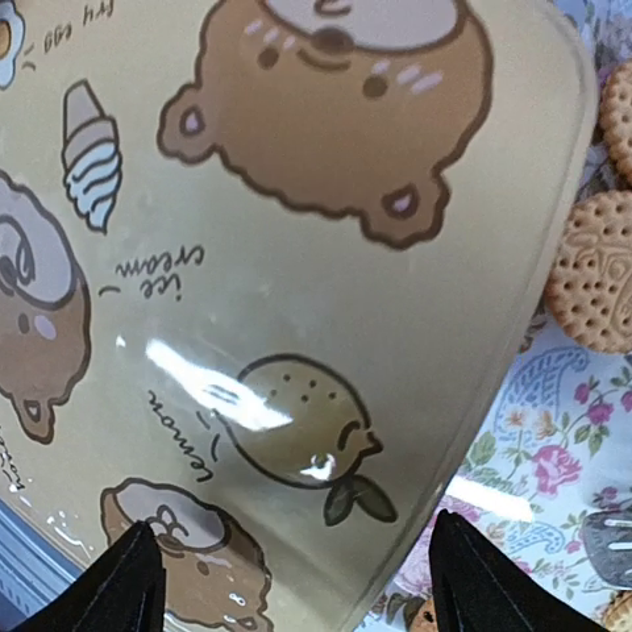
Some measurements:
Question: are my fingertips left of the round golden cookie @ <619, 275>? Write 1 for yes and 0 for no.
Answer: 1

Question: Is the floral cloth @ <581, 435> located left or right of the gripper in the camera view?
Answer: right

Question: In the image, going from the round golden cookie to the floral cloth @ <581, 435>, is the direction up or down?
Answer: down

